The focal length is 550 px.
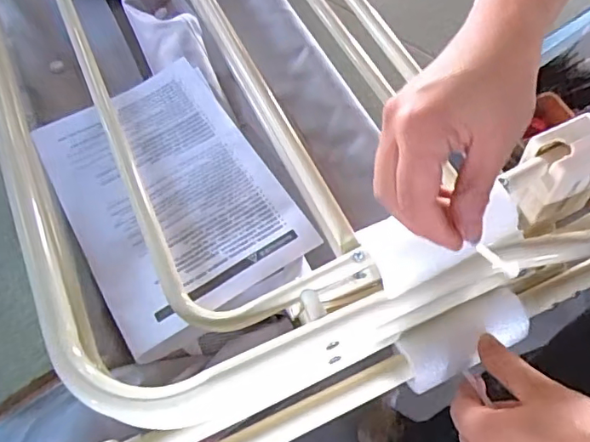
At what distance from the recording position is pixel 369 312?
332mm

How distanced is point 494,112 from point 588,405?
0.565 feet

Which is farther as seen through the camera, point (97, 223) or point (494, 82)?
point (97, 223)

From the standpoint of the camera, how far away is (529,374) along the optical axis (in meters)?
0.339

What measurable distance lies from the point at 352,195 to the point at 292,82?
0.132 metres

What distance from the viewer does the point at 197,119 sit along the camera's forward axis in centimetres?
44.8

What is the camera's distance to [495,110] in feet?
0.905

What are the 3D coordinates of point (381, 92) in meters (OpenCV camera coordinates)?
(0.077, -0.114, 0.491)

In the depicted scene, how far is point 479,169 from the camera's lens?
284 millimetres

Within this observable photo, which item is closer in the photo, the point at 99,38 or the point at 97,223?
the point at 97,223

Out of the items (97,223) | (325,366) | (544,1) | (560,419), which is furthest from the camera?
(97,223)

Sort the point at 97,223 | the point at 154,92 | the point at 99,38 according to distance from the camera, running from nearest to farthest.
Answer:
the point at 97,223
the point at 154,92
the point at 99,38

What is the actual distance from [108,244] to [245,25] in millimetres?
283

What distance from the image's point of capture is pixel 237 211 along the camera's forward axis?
40.7cm

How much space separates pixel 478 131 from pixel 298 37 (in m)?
0.294

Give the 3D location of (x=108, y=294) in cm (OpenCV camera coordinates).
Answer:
(-12.7, 5.0, 37.8)

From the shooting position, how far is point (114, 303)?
0.374 meters

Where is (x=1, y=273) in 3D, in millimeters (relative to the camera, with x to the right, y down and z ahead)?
(-223, 40, 421)

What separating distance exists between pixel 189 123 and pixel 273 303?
0.595ft

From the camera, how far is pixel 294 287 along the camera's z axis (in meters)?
0.345

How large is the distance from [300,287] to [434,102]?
0.460 feet

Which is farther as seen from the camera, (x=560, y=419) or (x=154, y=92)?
(x=154, y=92)

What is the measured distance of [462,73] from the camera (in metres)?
0.270
